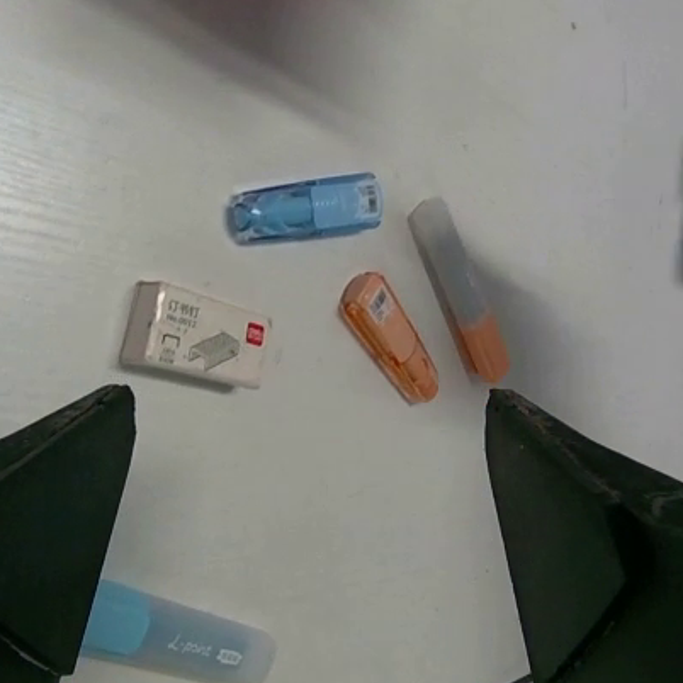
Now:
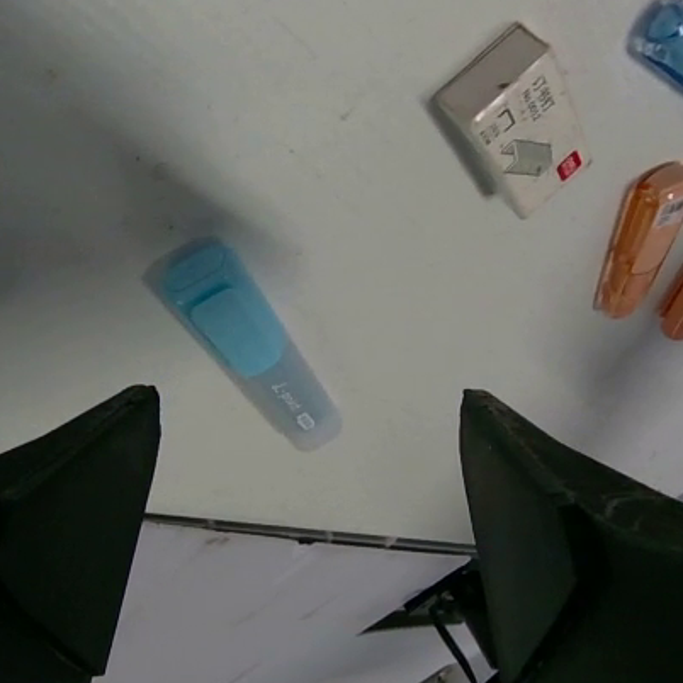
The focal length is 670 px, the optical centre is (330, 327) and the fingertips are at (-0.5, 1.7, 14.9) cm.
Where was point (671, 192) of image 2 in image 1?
[366, 295]
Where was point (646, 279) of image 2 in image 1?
[418, 358]
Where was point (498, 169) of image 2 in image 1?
[200, 371]
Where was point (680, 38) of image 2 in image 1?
[259, 216]
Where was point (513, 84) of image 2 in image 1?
[155, 317]
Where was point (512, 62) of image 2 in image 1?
[147, 305]
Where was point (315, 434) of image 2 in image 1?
[251, 663]
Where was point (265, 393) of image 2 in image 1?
[166, 656]
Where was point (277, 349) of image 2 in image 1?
[143, 612]
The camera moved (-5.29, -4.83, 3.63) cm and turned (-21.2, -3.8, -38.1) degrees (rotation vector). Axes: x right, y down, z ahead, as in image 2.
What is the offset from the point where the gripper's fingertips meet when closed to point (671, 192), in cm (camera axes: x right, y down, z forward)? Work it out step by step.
In image 1: (366, 295)
Lens distortion: small
Corrected for the turn = (366, 295) rotated by (21.2, 3.8, 38.1) degrees = (511, 97)
Disparity in x = 511 - 671 = -160 px
Pixels from centre = 511 - 330 = 181 px
Depth = (focal length * move right - pixels from centre * move ahead) / disparity = (670 * (-5.29) - 181 * 3.63) / (-160) = (-3544.3 - 657.03) / (-160) = -4201.33 / (-160) = 26.3 cm
Right of the camera ~ 13.6 cm
Down from the camera ~ -5.3 cm
From the fingertips = (right, down, depth) - fingertips = (13.6, -5.3, 26.3) - (-0.5, 1.7, 14.9) = (14.1, -7.0, 11.4) cm
Is that point where the fingertips would close? no
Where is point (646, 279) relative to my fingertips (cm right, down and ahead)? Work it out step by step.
In image 1: (418, 358)
Lens distortion: small
Corrected for the turn = (418, 358) rotated by (21.2, 3.8, 38.1) degrees = (507, 187)
Disparity in x = 507 - 646 = -139 px
Pixels from centre = 507 - 330 = 177 px
Depth = (focal length * move right - pixels from centre * move ahead) / disparity = (670 * (-5.29) - 177 * 3.63) / (-139) = (-3544.3 - 642.51) / (-139) = -4186.81 / (-139) = 30.1 cm
Right of the camera = (x - centre x) * depth / focal length = (646 - 330) * 30.1 / 670 = 14.2 cm
Down from the camera = (y - centre y) * depth / focal length = (279 - 327) * 30.1 / 670 = -2.2 cm
From the fingertips = (right, down, depth) - fingertips = (14.2, -2.2, 30.1) - (-0.5, 1.7, 14.9) = (14.7, -3.9, 15.2) cm
Is that point where the fingertips would close? no
